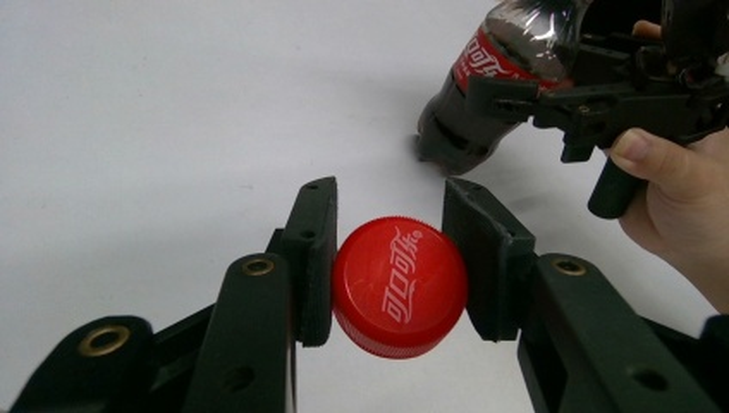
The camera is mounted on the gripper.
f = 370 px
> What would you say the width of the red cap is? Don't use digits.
Three centimetres.
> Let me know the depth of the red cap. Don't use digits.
Eight centimetres.
